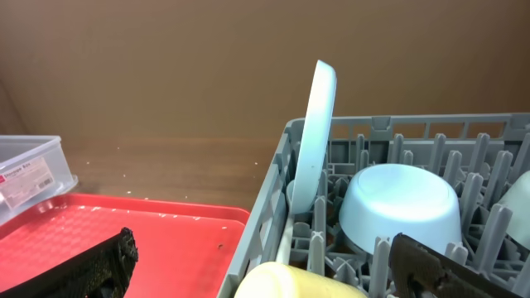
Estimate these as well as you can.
Straight-line distance, gripper fingertips to the cup near (299, 281)?
(A) 17.8 centimeters (B) 8.2 centimeters
Answer: B
